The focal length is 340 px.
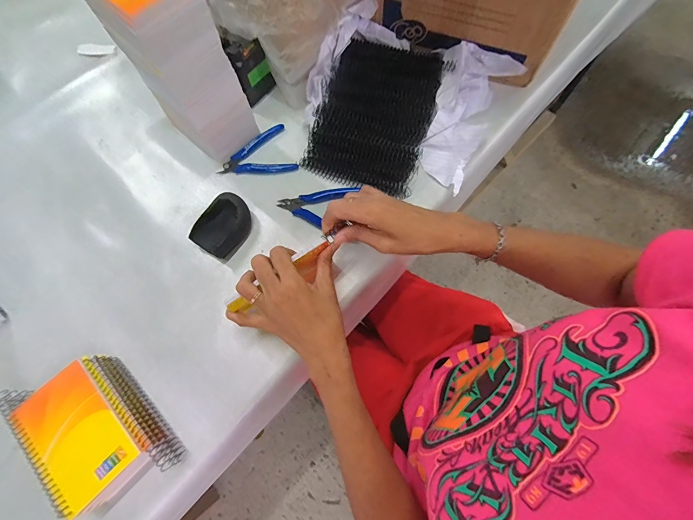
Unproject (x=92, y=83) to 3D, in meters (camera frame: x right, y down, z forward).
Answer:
(-0.426, -0.296, 0.562)

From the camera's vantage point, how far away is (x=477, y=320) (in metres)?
0.561

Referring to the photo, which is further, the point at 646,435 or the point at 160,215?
the point at 160,215

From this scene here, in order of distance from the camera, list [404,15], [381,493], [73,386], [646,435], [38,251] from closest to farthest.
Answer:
[646,435], [381,493], [73,386], [38,251], [404,15]

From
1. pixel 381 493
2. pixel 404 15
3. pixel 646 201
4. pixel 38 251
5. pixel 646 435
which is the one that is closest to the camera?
pixel 646 435

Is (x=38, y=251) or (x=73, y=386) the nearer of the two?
(x=73, y=386)

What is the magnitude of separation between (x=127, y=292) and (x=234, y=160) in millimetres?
237

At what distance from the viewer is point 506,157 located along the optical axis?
1143 millimetres

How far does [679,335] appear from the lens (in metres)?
0.210

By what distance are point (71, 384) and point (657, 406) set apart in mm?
519

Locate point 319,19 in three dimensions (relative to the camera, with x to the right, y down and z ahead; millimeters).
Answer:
(-35, -311, 433)

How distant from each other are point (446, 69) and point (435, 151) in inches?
4.76

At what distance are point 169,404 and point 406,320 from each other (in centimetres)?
39.6

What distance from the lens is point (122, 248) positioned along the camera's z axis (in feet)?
1.537

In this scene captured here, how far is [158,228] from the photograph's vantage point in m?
0.477

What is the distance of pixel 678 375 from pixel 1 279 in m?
0.705

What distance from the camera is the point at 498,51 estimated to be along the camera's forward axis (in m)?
0.503

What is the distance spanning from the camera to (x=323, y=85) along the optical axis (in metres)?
0.512

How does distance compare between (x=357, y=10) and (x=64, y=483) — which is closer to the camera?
(x=64, y=483)

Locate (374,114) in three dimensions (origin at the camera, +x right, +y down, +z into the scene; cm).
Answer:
(4.1, -21.1, 48.8)

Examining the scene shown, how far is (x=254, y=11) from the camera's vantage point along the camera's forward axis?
422 millimetres

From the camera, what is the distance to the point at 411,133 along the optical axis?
19.15 inches

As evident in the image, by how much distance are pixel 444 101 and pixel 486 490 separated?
0.470m
